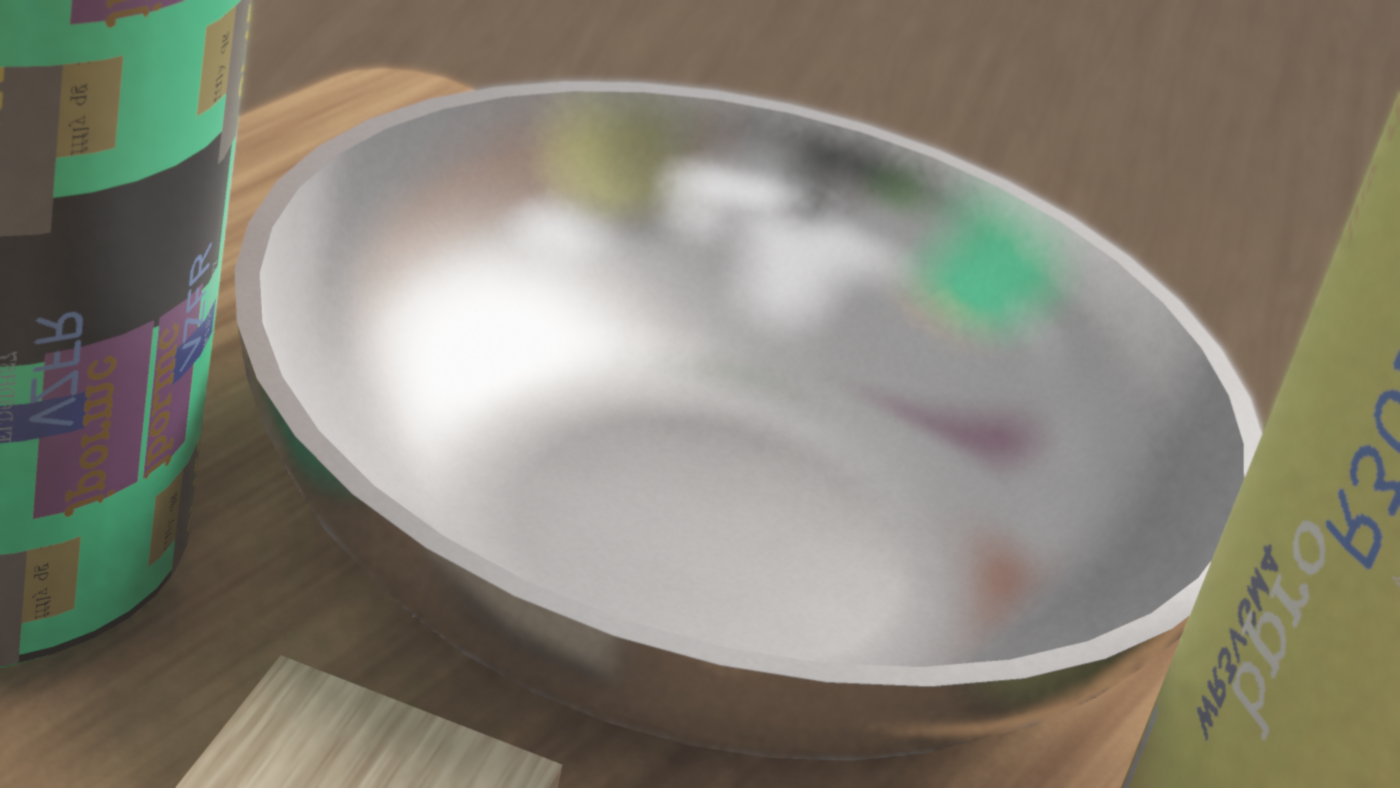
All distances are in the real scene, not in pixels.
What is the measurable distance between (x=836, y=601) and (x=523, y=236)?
7.2 cm

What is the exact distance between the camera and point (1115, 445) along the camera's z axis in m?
0.35

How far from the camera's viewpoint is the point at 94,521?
282mm

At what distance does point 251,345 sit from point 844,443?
0.322 feet

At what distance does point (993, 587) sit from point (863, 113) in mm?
1800

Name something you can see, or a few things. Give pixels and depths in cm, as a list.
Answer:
- bowl (738, 415): 36.0 cm

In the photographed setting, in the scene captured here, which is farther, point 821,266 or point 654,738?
point 821,266

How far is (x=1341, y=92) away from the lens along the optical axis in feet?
7.71

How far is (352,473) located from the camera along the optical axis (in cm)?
27.8

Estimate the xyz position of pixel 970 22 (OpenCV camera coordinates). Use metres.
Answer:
(0.244, -0.335, 2.310)

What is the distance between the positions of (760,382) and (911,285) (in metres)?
0.03

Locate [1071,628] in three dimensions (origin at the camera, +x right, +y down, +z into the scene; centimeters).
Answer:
(4.7, 2.9, 32.1)

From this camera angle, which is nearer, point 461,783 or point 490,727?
point 461,783

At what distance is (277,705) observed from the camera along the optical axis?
0.893 ft

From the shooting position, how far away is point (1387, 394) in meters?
0.23

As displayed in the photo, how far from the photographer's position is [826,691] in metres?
0.27

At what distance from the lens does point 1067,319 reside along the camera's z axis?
359 millimetres

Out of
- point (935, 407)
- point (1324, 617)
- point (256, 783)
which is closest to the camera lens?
point (1324, 617)
